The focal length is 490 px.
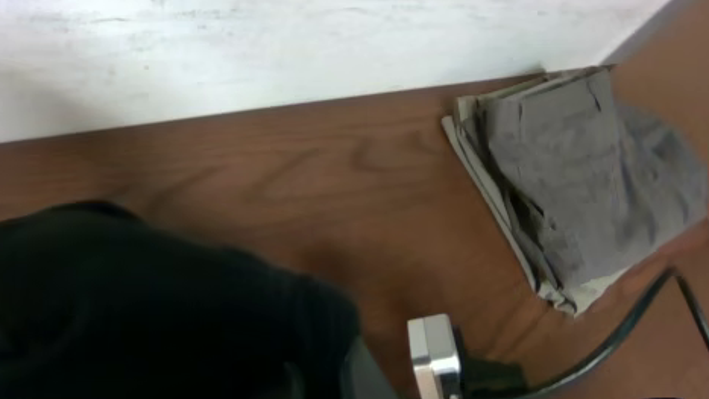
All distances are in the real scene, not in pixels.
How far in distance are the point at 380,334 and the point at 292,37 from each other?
30.0 centimetres

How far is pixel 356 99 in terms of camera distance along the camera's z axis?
627mm

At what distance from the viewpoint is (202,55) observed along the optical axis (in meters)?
0.439

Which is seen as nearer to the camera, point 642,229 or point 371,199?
point 371,199

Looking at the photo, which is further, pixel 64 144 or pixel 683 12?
pixel 683 12

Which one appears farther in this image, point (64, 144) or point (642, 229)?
point (642, 229)

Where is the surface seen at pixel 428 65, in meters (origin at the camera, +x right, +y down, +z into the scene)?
(0.095, -0.173, 0.641)

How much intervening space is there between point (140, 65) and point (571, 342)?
0.537m

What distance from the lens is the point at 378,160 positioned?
1.945 ft

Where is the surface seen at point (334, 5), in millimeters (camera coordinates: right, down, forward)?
(-19, -182, 456)

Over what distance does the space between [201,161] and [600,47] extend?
0.690 m

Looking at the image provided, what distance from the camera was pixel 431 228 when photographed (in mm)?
574

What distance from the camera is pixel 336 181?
1.813ft

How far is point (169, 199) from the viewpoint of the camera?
1.514ft

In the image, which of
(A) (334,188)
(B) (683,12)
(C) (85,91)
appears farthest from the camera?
(B) (683,12)

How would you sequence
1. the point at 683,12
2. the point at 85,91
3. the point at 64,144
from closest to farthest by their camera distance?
the point at 85,91
the point at 64,144
the point at 683,12

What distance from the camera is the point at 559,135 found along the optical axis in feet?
2.051

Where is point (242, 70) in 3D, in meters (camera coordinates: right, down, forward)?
(-0.113, -0.129, 0.483)

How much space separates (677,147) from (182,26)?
66.5 cm

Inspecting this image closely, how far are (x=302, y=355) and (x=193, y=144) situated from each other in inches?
17.73

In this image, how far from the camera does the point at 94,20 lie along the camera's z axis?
0.353m

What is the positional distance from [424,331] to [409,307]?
24.9cm

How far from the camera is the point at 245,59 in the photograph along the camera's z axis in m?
0.469
